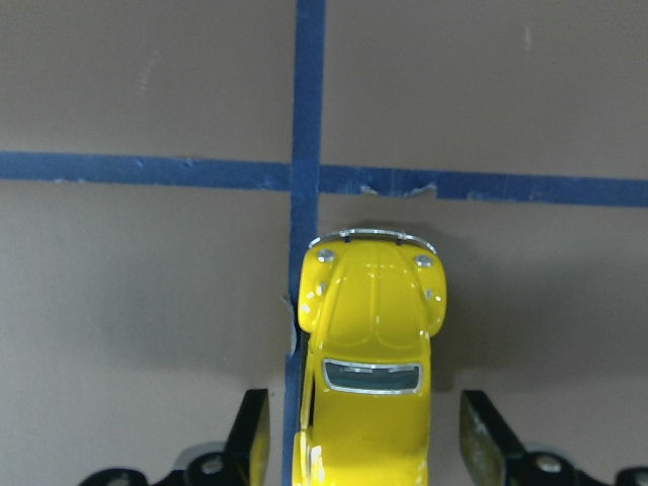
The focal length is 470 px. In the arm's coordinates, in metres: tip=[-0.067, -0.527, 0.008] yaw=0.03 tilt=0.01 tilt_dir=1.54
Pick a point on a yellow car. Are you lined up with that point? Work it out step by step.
Yellow car: pixel (373, 315)
Where the gripper would land: (363, 413)
Offset right in the image ≈ 0.003 m
Offset up in the image ≈ 0.038 m
Image right, in the arm's axes = (cos(yaw), sin(yaw)) = (cos(0.03), sin(0.03)) = (1.000, 0.030)
Image up, in the arm's axes = (-sin(yaw), cos(yaw)) = (-0.030, 1.000)
Move = offset right × image right + offset up × image up = 0.003 × (1.000, 0.030) + 0.038 × (-0.030, 1.000) = (0.002, 0.038) m
Goal = tip + move = (-0.067, -0.527) + (0.002, 0.038) = (-0.065, -0.489) m
Distance to move = √(0.002² + 0.038²) = 0.038 m
Lined up (within 0.02 m)? 0.038 ≥ 0.02, so no
